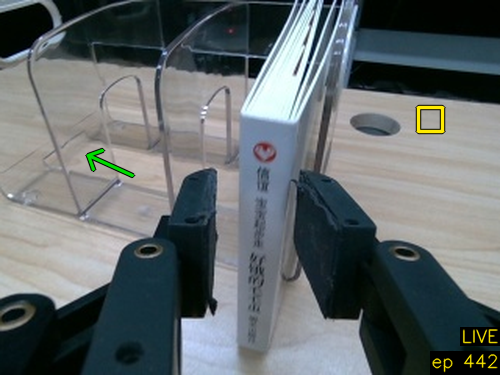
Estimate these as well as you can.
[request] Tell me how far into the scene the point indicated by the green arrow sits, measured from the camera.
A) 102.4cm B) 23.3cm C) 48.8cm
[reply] B)
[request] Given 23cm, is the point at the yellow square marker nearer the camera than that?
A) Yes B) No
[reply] B)
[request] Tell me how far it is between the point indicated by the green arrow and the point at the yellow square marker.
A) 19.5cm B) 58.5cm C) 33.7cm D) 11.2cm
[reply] C)
